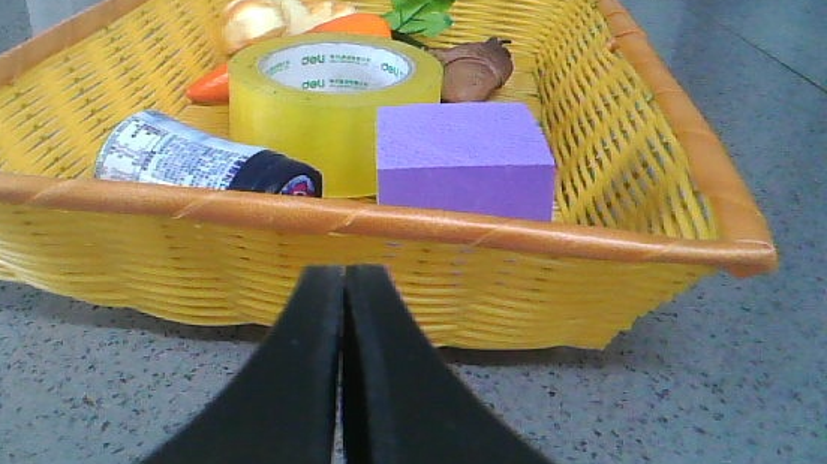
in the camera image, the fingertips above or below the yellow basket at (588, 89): Below
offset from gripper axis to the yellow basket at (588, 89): 12.8 centimetres right, 4.4 centimetres down
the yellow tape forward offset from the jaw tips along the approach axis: 21.5 centimetres
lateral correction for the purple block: Right
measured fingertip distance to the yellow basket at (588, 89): 31.9 centimetres
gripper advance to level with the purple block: 14.1 centimetres
